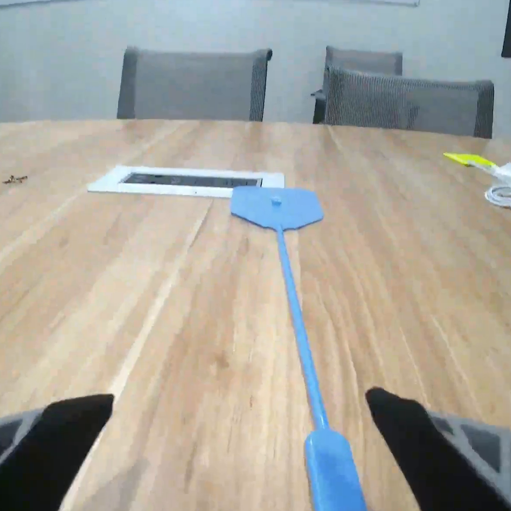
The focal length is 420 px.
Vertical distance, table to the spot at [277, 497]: 0.0 cm.
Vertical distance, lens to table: 16.5 cm.
